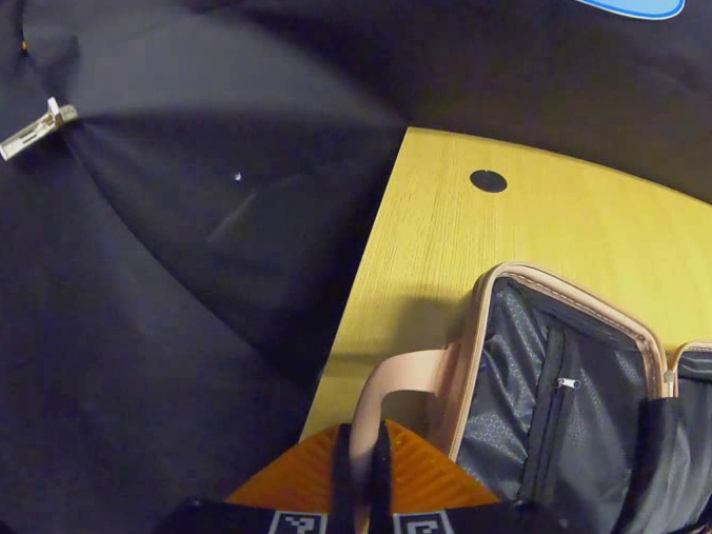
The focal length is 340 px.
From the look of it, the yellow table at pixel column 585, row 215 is 16 inches from the camera.
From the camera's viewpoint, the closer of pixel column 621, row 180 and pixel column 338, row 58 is pixel column 338, row 58.
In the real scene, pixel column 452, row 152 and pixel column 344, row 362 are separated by 16 inches, point to point.
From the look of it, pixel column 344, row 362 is 12 inches from the camera.
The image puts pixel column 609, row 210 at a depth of 16 inches.
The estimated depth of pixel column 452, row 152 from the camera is 20 inches.
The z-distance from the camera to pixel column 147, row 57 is 10 inches.
